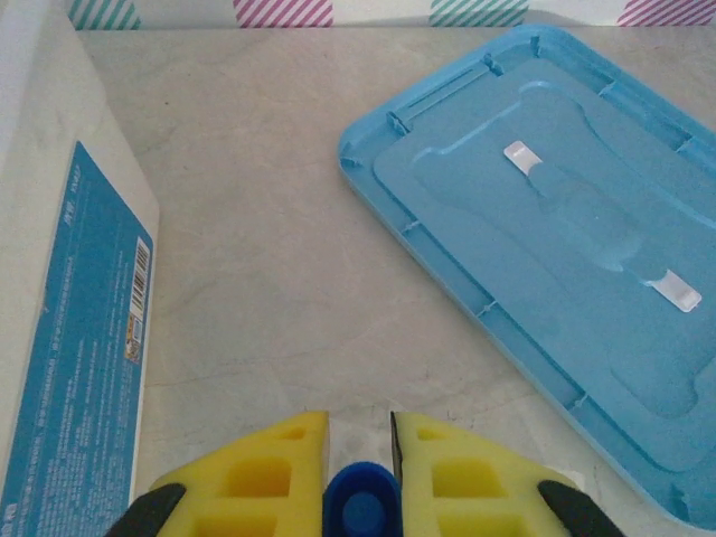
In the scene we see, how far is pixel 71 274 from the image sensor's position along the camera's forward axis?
0.18m

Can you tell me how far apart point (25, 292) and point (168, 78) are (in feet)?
0.92

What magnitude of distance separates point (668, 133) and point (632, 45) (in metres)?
0.11

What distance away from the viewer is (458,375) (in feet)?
0.89

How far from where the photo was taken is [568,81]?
1.203 ft

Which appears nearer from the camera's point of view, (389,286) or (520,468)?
(520,468)

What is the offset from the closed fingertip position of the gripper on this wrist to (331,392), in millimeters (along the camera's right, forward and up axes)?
(-14, 172, -38)

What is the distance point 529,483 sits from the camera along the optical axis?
62 millimetres

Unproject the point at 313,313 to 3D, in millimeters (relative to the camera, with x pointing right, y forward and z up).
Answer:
(-25, 285, -28)

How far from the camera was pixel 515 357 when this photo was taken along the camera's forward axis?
10.55 inches

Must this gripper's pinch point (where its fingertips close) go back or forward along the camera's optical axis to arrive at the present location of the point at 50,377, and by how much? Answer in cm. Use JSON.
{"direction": "forward", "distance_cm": 7.2}

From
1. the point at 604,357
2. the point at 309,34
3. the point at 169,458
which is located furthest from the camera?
the point at 309,34

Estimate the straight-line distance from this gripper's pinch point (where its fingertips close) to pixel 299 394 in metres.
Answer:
0.18

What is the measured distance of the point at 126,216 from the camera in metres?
0.24

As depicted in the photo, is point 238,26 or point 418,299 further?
point 238,26

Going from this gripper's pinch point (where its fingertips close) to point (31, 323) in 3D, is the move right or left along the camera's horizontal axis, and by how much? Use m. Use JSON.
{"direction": "left", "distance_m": 0.116}

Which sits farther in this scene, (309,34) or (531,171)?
(309,34)

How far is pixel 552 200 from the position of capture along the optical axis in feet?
1.04

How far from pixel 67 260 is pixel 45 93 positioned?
0.213ft

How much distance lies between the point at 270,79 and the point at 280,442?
0.36 m

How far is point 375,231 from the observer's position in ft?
1.02

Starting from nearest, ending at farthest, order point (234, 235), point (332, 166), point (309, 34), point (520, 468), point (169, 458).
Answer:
point (520, 468)
point (169, 458)
point (234, 235)
point (332, 166)
point (309, 34)

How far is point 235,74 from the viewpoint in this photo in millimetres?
373

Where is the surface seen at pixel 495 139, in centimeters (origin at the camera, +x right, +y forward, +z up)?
(11.1, 34.1, 10.2)

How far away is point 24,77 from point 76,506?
6.34 inches

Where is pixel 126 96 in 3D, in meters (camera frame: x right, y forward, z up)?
(-0.187, 0.361, 0.143)

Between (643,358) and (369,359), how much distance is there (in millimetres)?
170
